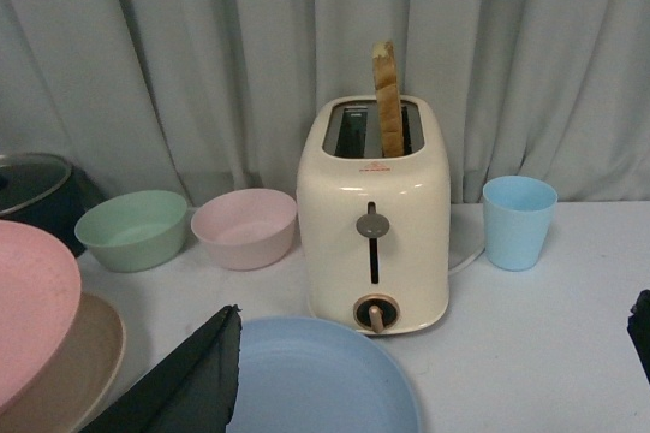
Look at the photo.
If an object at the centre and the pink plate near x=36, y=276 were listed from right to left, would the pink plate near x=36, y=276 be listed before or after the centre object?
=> After
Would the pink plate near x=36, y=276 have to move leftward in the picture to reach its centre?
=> No
